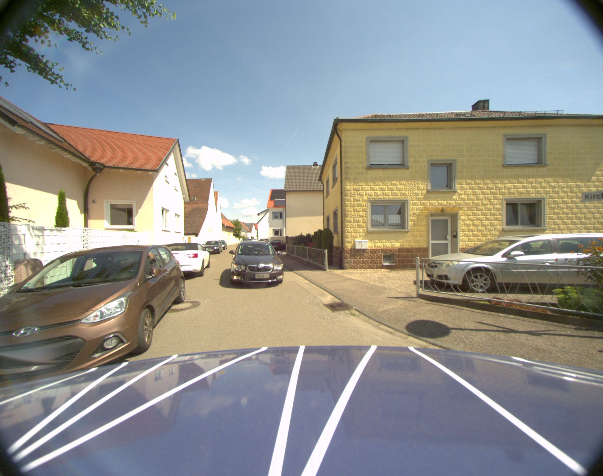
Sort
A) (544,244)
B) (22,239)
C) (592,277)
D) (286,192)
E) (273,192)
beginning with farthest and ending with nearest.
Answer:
(273,192)
(286,192)
(544,244)
(22,239)
(592,277)

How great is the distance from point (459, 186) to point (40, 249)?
46.7ft

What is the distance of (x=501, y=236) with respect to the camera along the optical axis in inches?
377

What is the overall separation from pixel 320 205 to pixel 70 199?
59.1 ft

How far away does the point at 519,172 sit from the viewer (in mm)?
9513

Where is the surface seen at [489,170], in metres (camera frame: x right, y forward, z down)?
(8.38, 9.51, -3.13)

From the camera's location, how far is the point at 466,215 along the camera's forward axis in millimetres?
9572

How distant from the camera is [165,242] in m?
13.2

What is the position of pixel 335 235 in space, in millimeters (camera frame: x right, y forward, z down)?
(1881, 12029, -276)

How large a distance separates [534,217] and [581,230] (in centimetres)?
184

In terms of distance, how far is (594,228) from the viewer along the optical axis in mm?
9564

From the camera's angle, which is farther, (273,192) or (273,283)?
(273,192)

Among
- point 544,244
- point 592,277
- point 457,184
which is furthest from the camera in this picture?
point 457,184

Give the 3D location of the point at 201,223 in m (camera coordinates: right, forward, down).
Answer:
(-11.71, 24.38, -1.92)

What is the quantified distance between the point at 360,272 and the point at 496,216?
6.65m

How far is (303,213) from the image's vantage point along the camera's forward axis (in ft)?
73.4

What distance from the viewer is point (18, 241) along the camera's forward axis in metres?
4.42

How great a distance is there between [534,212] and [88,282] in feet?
52.8

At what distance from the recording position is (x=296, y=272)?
10642 mm

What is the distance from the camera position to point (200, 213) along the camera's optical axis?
2675cm

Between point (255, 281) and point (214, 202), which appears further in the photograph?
point (214, 202)

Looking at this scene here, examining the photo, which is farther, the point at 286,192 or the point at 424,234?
the point at 286,192

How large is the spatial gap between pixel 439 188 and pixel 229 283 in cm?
1163
